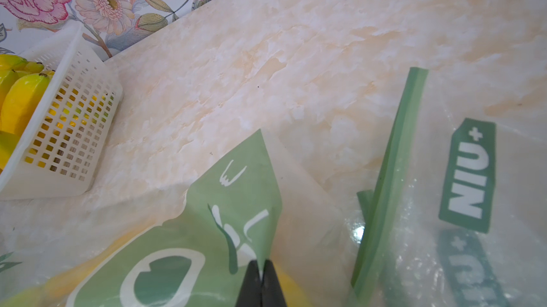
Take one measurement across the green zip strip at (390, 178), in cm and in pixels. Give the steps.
Real size ≈ 16.7 cm
Edges: (360, 303), (417, 67)
Apparent size = √((417 − 360)² + (303 − 67)²) = 243 px
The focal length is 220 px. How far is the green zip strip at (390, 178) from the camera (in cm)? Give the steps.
Depth = focal length × real size ÷ apparent size = 220 × 16.7 ÷ 243 = 15.1 cm
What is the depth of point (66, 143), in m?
0.295
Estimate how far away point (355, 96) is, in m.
0.216
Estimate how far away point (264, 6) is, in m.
0.333
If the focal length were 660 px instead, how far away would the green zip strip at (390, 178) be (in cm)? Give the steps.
Depth = focal length × real size ÷ apparent size = 660 × 16.7 ÷ 243 = 45.4 cm
